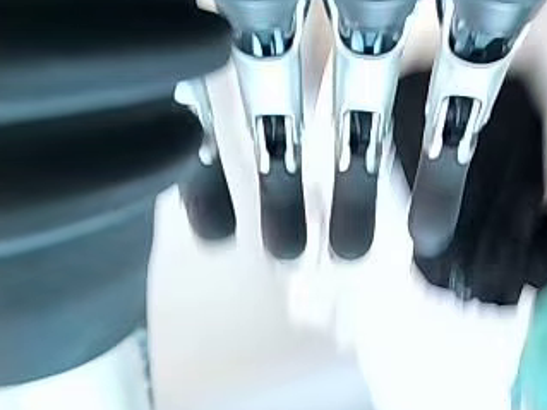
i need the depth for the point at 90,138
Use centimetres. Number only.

7.1

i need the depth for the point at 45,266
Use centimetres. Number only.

7.8

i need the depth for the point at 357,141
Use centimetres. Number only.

14.5

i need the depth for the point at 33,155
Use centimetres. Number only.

6.8

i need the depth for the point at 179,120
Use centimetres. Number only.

7.7

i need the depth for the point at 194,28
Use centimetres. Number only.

6.7

